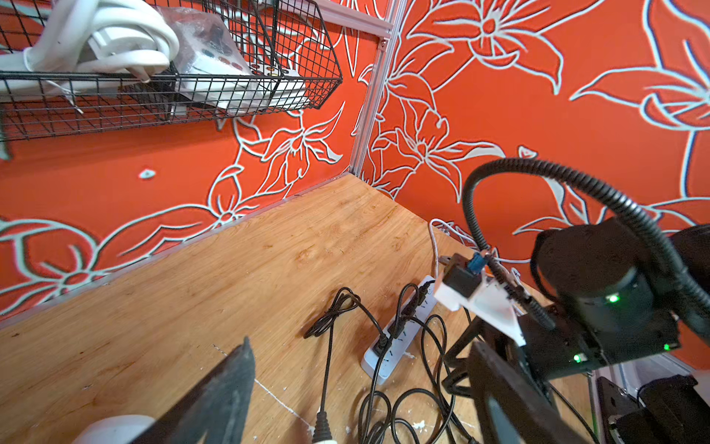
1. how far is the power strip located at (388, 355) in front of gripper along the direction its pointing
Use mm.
Roughly 191 millimeters ahead of the tips.
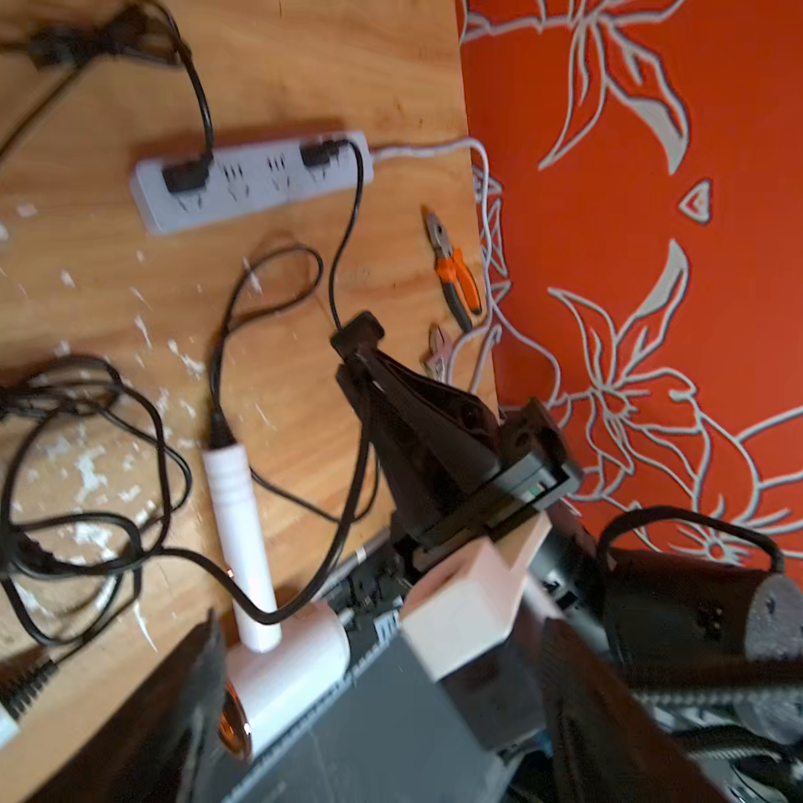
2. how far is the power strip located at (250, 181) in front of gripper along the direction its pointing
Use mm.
Roughly 333 millimeters ahead of the tips.
